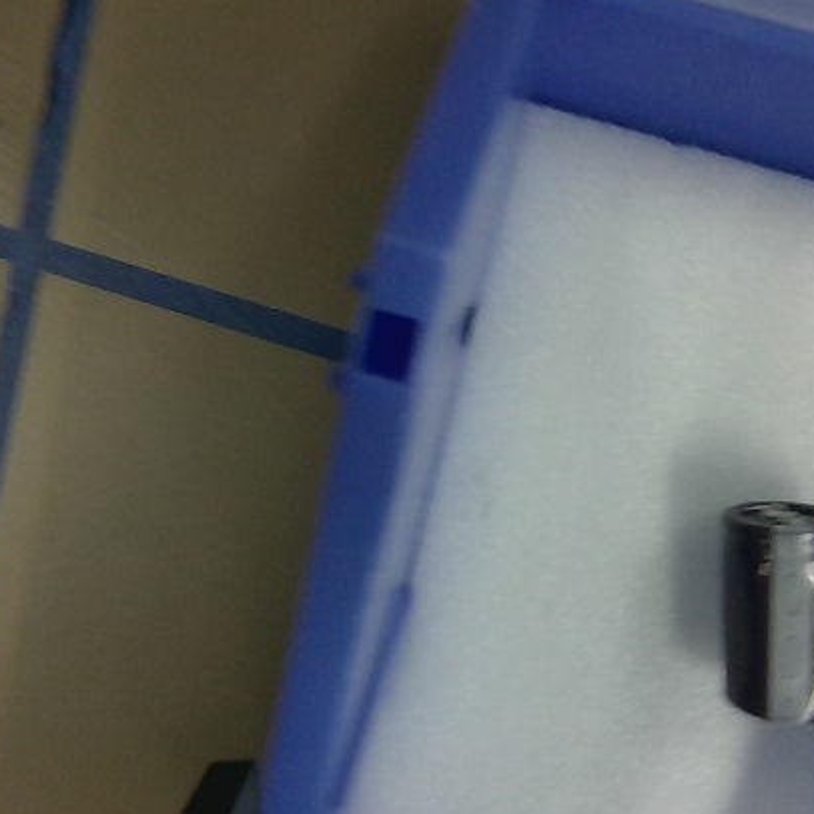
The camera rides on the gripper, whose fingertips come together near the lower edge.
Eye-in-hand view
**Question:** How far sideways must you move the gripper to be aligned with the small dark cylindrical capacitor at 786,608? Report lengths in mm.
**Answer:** 76 mm right

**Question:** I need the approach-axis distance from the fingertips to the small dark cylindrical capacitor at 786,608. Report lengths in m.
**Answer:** 0.095 m

